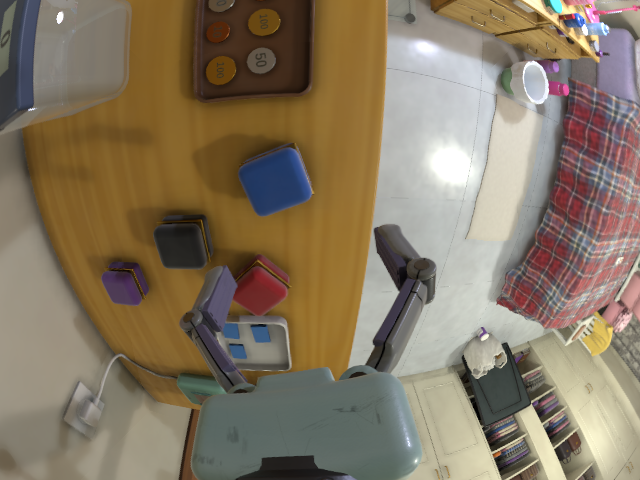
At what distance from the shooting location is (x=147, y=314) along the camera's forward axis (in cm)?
30.4

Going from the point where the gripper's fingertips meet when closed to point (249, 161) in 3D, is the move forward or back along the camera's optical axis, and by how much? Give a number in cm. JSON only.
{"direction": "forward", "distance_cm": 6.9}

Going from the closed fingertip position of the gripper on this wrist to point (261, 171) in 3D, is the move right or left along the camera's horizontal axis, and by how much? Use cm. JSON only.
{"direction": "left", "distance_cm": 3.5}

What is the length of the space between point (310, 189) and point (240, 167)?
6.0cm

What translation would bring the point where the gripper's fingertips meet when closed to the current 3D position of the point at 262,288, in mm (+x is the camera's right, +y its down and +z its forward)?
(-47, 36, 113)

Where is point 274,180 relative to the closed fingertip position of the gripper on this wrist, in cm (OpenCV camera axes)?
(-2.5, -5.8, 6.1)

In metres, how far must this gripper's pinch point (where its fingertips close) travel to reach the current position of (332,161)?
0.128

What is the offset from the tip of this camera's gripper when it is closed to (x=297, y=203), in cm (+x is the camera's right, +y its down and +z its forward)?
(-0.9, -4.2, 7.4)

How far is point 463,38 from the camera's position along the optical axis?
789 millimetres

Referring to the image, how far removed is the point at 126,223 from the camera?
232 mm

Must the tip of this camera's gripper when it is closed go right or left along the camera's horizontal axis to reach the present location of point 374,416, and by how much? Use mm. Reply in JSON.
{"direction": "right", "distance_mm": 21}

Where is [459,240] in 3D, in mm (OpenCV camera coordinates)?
(834, 3, 1352)

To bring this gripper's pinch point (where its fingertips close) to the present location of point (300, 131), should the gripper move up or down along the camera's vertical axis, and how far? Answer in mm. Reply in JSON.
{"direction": "up", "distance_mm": 107}

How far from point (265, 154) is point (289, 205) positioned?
4.7cm

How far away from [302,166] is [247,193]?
0.049 metres

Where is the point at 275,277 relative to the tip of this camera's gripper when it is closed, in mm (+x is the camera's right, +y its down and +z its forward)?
(-37, 27, 129)

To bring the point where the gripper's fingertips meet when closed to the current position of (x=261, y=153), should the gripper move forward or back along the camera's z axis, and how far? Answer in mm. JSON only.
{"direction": "forward", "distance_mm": 85}

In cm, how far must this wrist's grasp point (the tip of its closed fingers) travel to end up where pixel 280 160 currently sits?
9.2

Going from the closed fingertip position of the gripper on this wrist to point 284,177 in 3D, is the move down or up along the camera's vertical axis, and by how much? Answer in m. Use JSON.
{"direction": "up", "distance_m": 0.060}

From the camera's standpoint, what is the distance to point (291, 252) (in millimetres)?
268
